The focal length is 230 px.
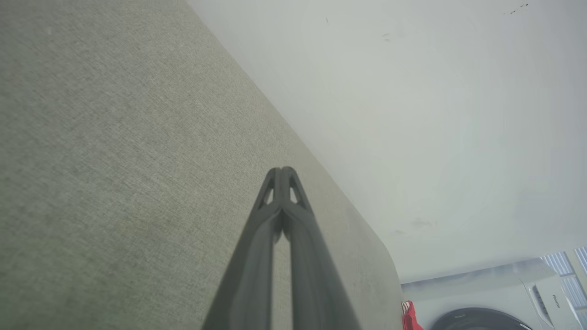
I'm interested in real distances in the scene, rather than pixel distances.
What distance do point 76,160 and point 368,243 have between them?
0.530 m

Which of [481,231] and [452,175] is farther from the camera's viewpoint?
[481,231]

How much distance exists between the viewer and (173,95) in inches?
8.74

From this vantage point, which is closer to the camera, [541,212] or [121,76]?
[121,76]

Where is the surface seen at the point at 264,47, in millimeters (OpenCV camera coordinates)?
(-66, -265, 538)

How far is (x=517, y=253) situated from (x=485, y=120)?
2.754 ft

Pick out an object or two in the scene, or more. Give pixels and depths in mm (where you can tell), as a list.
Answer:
- white washer (517,293)
- garment (410,316): 518 mm

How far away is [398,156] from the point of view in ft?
2.303

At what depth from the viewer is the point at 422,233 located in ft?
3.058

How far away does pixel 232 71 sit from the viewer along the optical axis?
1.178 feet

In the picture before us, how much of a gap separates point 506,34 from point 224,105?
0.638m

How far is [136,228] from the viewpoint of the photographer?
148 millimetres

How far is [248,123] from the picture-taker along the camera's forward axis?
0.316m

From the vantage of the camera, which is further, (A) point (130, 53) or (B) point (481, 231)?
(B) point (481, 231)

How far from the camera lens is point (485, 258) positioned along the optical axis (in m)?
1.025

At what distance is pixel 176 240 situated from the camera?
0.166m

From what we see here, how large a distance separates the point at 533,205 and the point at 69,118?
1250mm

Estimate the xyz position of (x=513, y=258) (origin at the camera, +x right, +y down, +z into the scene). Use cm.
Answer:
(105.5, 48.4, 101.3)
